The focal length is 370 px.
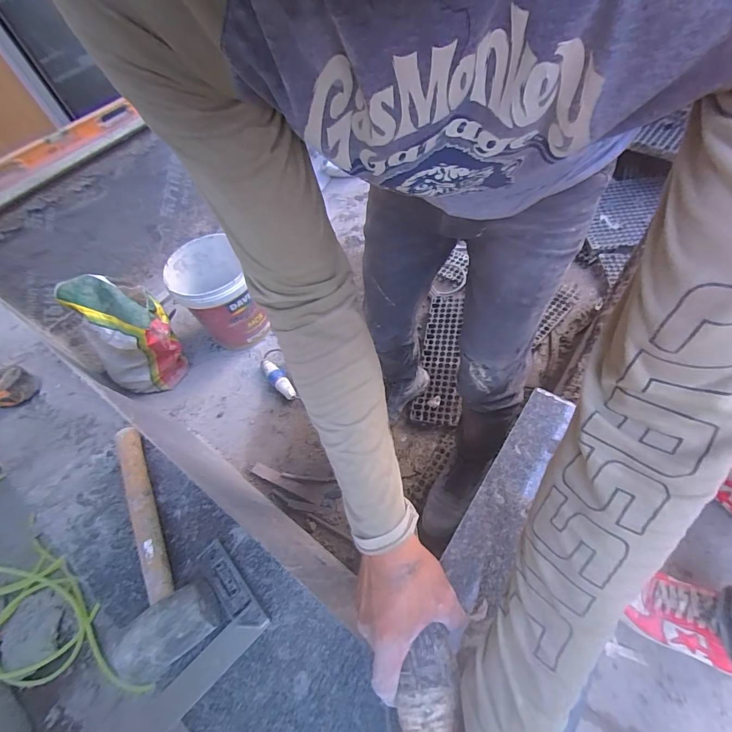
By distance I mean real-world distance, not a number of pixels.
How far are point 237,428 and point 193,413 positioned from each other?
20.5 centimetres

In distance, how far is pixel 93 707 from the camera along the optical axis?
0.741 metres

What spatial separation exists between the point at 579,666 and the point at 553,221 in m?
0.474

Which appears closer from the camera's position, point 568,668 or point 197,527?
point 568,668

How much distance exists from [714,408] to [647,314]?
6.4cm

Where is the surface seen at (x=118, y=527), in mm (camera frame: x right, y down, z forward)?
(-355, 231, 529)

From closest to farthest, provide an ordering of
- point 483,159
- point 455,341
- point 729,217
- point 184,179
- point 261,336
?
point 729,217
point 483,159
point 455,341
point 261,336
point 184,179

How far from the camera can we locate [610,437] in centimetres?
24.7

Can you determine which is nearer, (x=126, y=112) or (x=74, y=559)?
(x=74, y=559)

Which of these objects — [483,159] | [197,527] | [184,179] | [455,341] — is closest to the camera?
[483,159]

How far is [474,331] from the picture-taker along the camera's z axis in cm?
60.9

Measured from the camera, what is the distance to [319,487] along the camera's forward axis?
1.127 meters

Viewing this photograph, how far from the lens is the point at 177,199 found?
1.654m

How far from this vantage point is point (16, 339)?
0.803 meters

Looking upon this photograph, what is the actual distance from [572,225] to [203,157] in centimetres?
46.1

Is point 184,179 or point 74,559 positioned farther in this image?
point 184,179

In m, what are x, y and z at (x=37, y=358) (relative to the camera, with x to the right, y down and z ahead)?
(-0.665, -0.016, 0.747)

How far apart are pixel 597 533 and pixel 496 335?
15.15 inches

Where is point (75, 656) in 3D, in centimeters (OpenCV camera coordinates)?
(-62.9, 62.8, 79.9)

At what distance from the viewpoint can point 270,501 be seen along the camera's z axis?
110.4cm

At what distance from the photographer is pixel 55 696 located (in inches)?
29.90

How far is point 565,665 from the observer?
0.256 meters

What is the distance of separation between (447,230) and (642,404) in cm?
39.2
